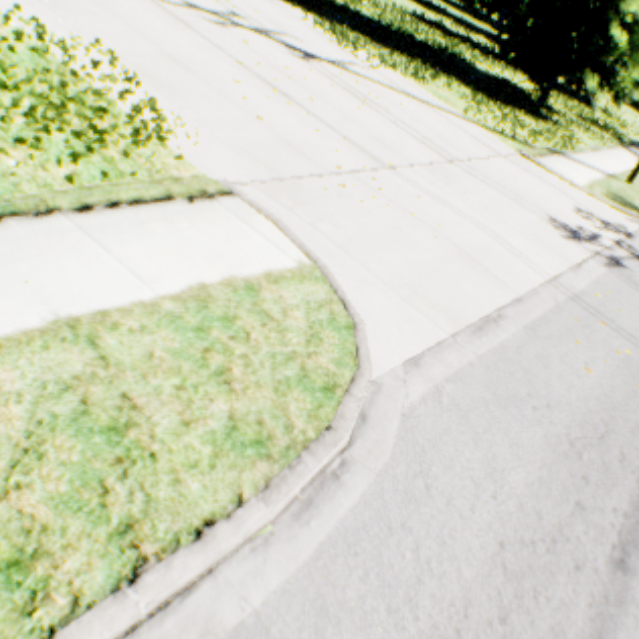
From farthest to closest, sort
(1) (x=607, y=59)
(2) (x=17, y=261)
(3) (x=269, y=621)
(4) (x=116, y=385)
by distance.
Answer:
(1) (x=607, y=59) → (2) (x=17, y=261) → (4) (x=116, y=385) → (3) (x=269, y=621)

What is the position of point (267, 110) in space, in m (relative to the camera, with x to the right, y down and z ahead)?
(-0.73, -3.24, 10.63)

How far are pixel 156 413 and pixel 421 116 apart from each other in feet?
38.1

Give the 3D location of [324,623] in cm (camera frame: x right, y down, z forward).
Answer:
(4, 183, 378)

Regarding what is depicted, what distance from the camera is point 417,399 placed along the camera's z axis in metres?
5.88

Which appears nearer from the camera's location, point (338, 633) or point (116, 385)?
point (338, 633)

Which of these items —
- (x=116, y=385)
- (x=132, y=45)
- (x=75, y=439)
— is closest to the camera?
(x=75, y=439)

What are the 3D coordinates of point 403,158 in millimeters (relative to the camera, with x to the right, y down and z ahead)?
(1533, -2787, 11479)

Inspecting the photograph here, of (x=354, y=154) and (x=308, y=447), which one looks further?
(x=354, y=154)

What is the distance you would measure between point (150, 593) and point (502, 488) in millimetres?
3043

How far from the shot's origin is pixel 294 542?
4.19m

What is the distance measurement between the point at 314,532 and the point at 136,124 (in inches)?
227

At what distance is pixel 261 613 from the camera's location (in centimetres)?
371

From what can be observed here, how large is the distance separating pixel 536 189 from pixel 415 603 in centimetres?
1109

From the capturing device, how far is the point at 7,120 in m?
7.11

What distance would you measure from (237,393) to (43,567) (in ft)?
6.14

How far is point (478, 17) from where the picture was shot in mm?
38794

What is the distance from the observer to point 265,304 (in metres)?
6.07

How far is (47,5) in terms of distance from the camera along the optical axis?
34.1 feet

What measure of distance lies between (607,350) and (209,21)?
989 cm

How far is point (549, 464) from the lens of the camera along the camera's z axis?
5.81m

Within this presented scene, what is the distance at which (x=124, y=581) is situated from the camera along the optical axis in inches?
138
